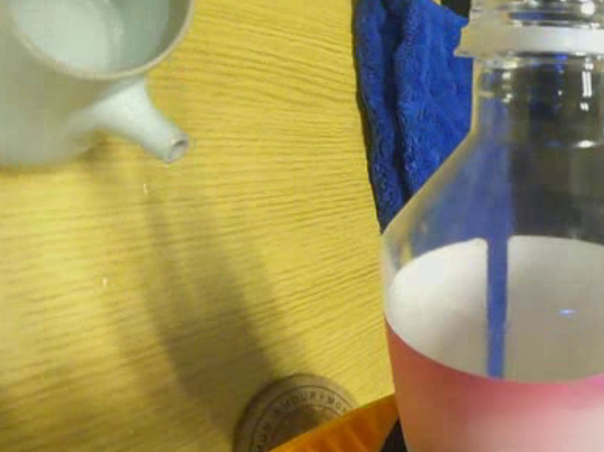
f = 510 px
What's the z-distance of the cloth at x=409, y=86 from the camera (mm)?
292 mm.
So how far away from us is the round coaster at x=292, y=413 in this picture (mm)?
216 mm.
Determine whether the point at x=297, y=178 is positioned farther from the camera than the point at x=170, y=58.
Yep.
